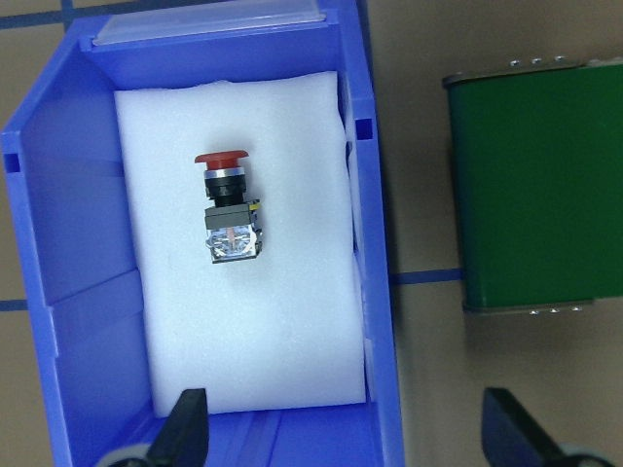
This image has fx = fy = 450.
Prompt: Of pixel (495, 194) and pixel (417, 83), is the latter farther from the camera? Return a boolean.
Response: True

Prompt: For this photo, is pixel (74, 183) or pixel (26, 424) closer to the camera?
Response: Pixel (74, 183)

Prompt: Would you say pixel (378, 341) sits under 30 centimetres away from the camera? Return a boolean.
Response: True

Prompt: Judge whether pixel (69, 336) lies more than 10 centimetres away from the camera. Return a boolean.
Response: True

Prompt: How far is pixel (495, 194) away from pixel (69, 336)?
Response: 28 centimetres

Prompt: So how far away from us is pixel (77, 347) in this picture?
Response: 28 centimetres

